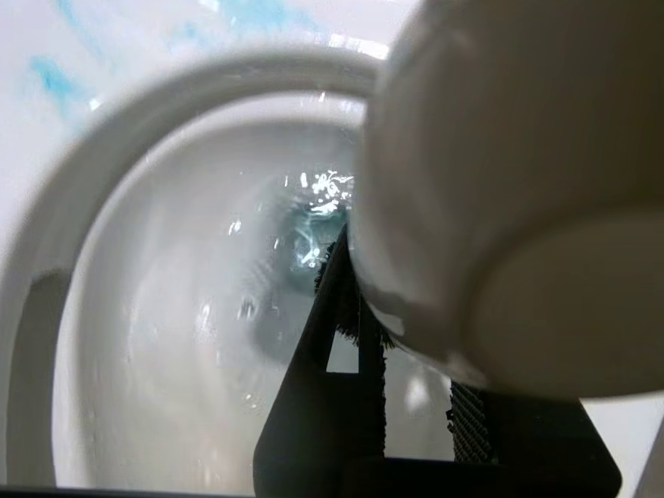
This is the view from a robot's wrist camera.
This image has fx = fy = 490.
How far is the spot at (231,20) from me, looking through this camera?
Its depth is about 8.9 inches.
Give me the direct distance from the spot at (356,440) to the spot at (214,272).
Roughly 12.5 inches.
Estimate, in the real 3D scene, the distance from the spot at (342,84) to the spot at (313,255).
Looks like 7.2 inches.
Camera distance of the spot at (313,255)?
I'd say 16.4 inches.
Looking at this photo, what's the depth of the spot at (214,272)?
Somewhere near 14.9 inches.
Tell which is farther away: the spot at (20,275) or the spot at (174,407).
It would be the spot at (174,407).
